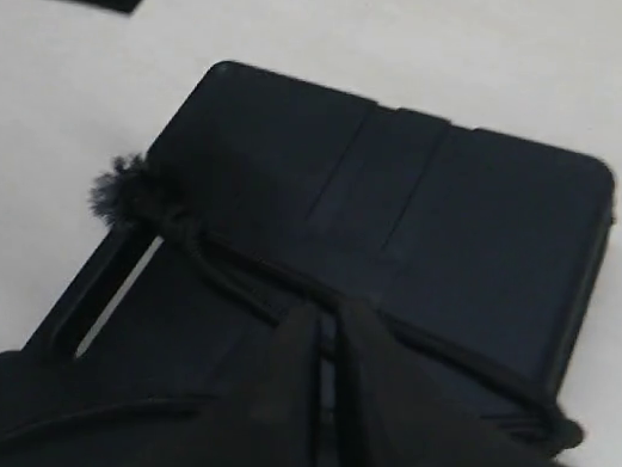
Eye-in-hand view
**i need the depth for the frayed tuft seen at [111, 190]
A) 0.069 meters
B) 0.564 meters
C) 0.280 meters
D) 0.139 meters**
C)

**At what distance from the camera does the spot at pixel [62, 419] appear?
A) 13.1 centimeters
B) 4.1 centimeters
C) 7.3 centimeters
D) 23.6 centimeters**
D)

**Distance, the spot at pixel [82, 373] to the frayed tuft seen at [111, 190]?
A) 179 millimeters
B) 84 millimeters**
B)

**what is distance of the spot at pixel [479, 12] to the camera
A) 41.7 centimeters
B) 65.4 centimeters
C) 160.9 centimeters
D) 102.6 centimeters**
A)

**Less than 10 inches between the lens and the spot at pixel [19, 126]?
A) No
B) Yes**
A)

